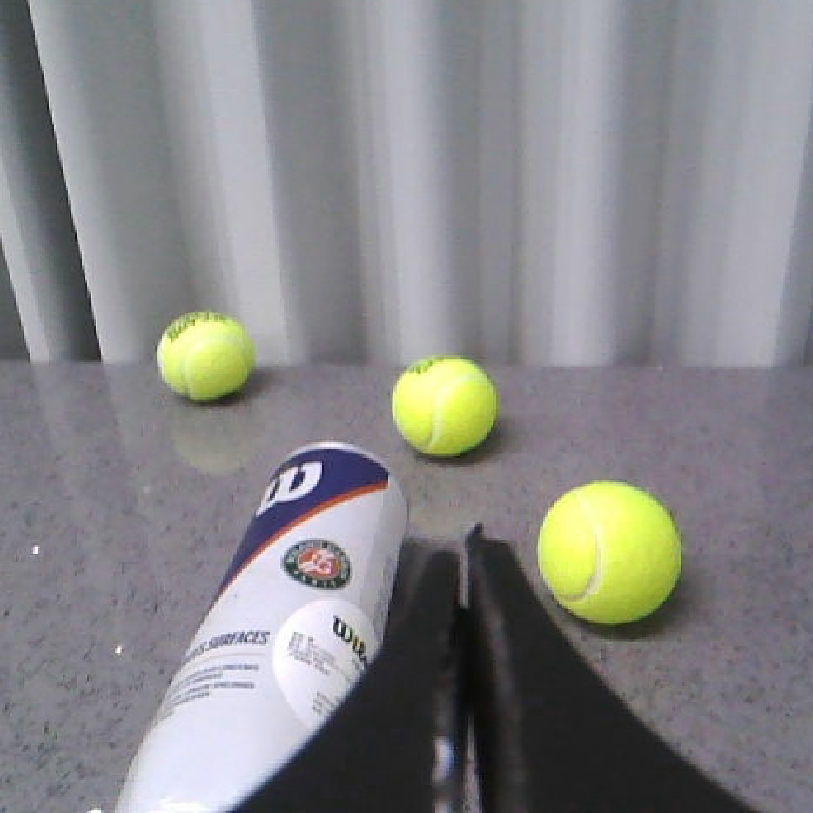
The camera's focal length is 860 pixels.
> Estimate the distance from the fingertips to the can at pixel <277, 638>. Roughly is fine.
From the end effector fingertips to the can at pixel <277, 638> it is 21cm.
